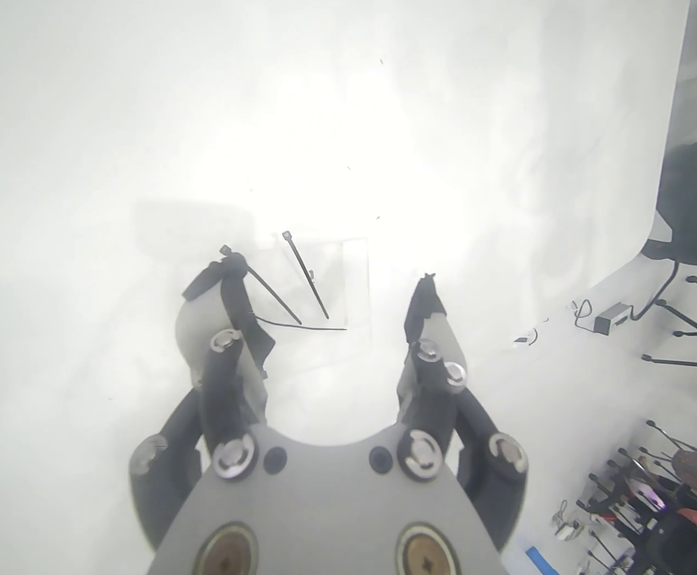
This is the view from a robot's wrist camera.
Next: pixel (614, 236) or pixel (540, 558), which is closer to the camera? Pixel (614, 236).
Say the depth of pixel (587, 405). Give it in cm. 216.5 cm.
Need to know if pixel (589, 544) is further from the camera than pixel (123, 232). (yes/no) Yes.
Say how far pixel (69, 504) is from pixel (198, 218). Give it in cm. 23.9 cm.
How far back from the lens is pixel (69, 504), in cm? 17.7 cm.
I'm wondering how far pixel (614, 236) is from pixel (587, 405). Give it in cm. 260.5 cm.
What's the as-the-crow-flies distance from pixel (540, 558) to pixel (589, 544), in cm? 108.3 cm.
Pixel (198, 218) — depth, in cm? 16.2 cm.
